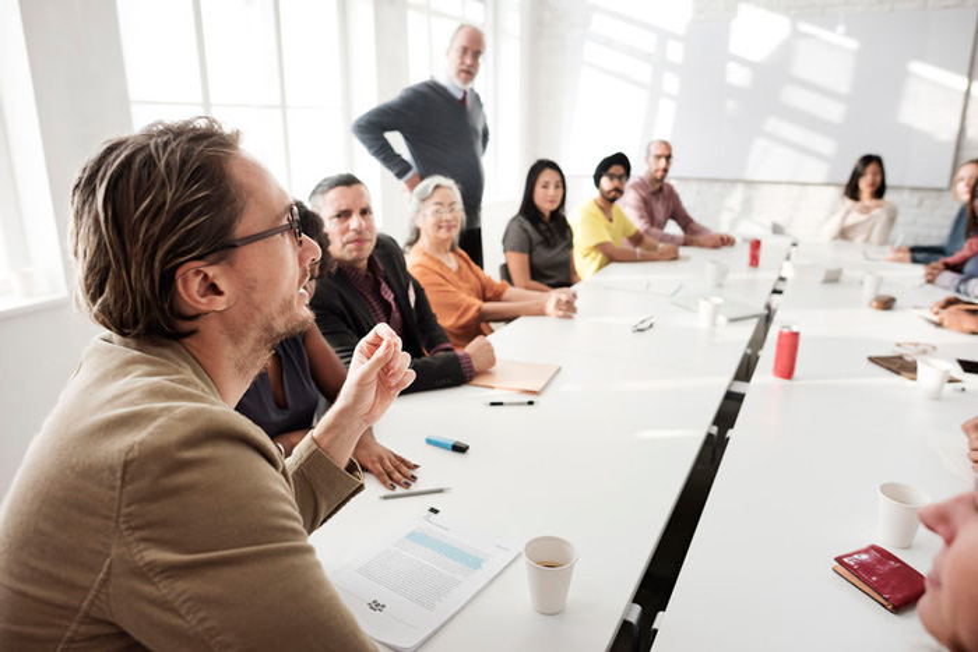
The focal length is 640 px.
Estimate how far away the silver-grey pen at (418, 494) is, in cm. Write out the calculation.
Edges: (379, 497), (449, 489)
Real span across the view ≈ 13.9 cm
Span in pixels = sqrt((449 - 379)^2 + (497 - 489)^2) = 70 px
Distance from the camera = focal length * real span / span in pixels = 640 * 13.9 / 70 = 127.1 cm
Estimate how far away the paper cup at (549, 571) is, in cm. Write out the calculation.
Edges: (543, 535), (556, 615)
Real span across the view ≈ 11.8 cm
Span in pixels = sqrt((556 - 543)^2 + (615 - 535)^2) = 81 px
Distance from the camera = focal length * real span / span in pixels = 640 * 11.8 / 81 = 93.2 cm
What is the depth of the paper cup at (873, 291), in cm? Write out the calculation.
Edges: (875, 273), (868, 305)
Real span across the view ≈ 14.1 cm
Span in pixels = sqrt((875 - 868)^2 + (305 - 273)^2) = 33 px
Distance from the camera = focal length * real span / span in pixels = 640 * 14.1 / 33 = 273.5 cm
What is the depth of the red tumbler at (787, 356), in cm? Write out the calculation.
Edges: (790, 326), (782, 380)
Real span across the view ≈ 15.5 cm
Span in pixels = sqrt((790 - 782)^2 + (380 - 326)^2) = 55 px
Distance from the camera = focal length * real span / span in pixels = 640 * 15.5 / 55 = 180.4 cm
